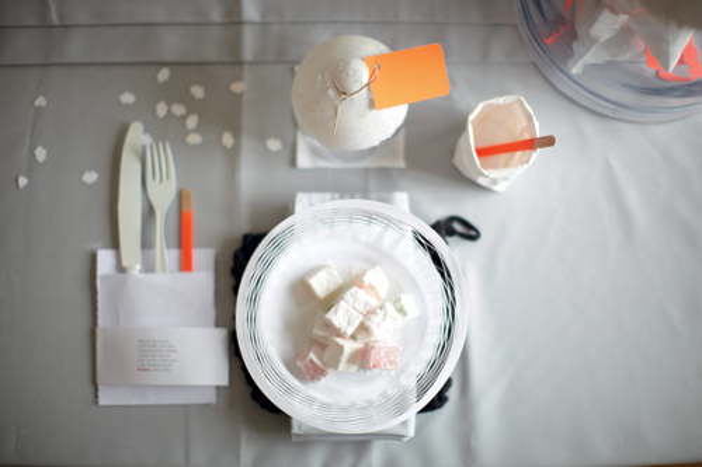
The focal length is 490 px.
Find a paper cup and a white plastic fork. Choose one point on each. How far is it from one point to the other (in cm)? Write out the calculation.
Paper cup: pixel (496, 132), depth ~ 40.0 cm
White plastic fork: pixel (160, 194), depth ~ 40.6 cm
Offset across the image ~ 28.0 cm
Depth offset = 40.6 - 40.0 = 0.6 cm
Distance = sqrt(offset across the image**2 + depth offset**2) = sqrt(28.0**2 + 0.6**2) = 28.0 cm
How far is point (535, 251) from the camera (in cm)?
41.9
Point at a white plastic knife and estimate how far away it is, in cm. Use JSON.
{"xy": [131, 199], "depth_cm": 40.5}
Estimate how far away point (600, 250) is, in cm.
42.3
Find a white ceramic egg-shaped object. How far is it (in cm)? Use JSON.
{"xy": [330, 90], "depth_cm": 31.9}
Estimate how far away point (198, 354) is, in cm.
39.2
